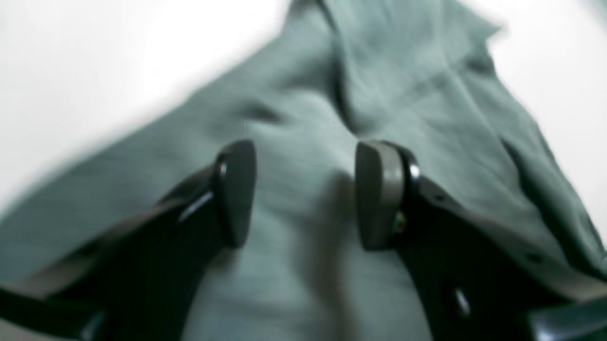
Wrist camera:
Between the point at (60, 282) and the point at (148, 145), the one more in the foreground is the point at (60, 282).
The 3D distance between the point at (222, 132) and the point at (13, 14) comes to 5.3 inches.
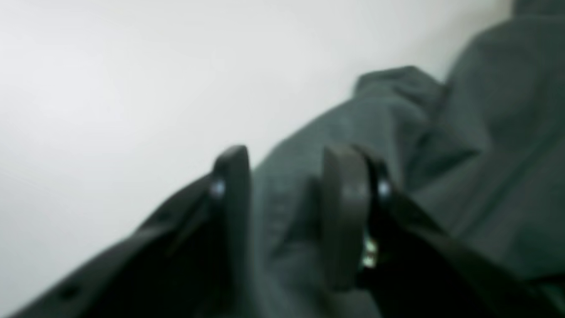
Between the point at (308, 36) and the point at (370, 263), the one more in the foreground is the point at (370, 263).
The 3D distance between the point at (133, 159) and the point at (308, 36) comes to 4.2 inches.
